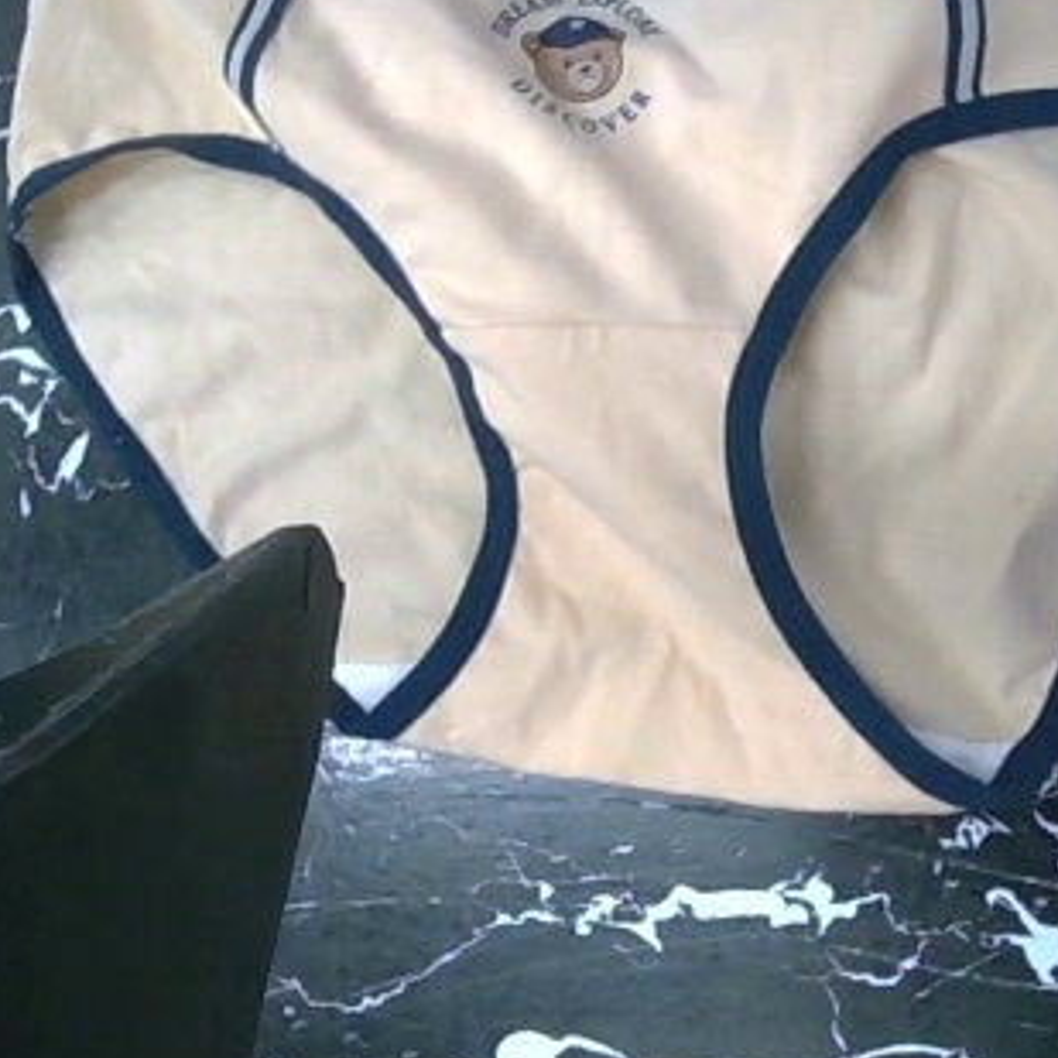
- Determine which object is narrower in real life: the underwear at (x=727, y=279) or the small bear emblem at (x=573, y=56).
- The small bear emblem.
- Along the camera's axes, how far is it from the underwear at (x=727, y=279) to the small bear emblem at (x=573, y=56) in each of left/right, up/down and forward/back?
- Left 3.3 centimetres, up 5.0 centimetres, forward 1.5 centimetres.
